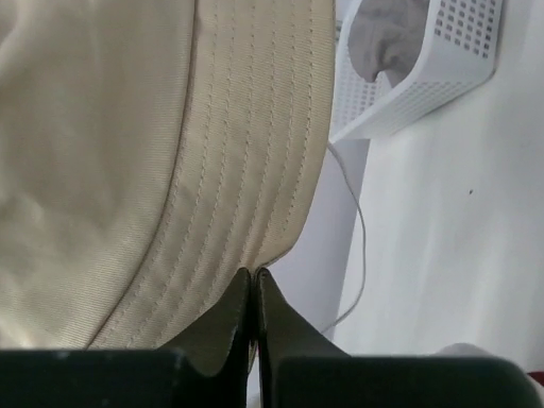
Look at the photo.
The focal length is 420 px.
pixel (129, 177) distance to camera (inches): 6.4
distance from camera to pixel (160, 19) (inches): 6.6
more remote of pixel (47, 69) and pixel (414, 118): pixel (414, 118)
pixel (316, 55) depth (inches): 6.1
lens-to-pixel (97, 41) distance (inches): 6.8
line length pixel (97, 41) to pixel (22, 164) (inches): 2.3
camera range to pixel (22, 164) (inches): 6.5
